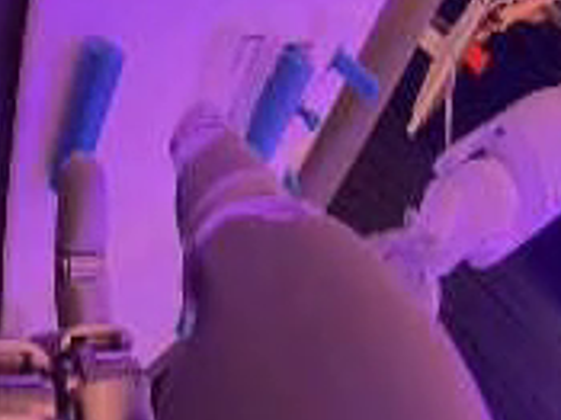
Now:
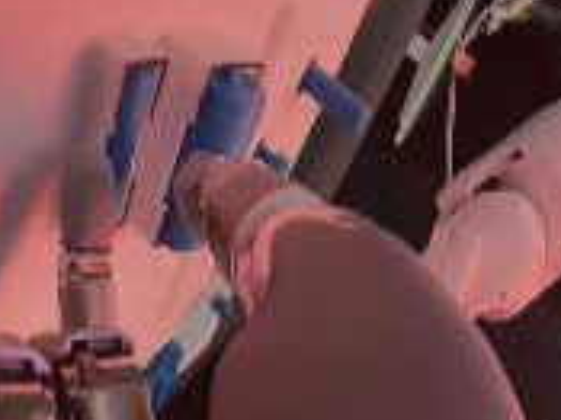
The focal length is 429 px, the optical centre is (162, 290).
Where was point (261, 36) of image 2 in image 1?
[302, 26]
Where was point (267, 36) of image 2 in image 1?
[310, 25]
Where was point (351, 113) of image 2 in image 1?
[367, 87]
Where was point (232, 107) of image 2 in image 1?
[293, 72]
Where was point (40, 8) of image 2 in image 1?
[204, 0]
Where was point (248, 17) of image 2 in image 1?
[300, 13]
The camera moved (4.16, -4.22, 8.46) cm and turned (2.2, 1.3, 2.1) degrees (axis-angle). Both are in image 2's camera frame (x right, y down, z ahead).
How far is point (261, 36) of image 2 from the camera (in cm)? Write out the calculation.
In image 1: (302, 26)
Lens distortion: too large to triangulate
Estimated depth: about 19.0 cm
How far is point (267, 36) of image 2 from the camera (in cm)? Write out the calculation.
In image 1: (310, 25)
Lens distortion: too large to triangulate
Estimated depth: about 19.2 cm
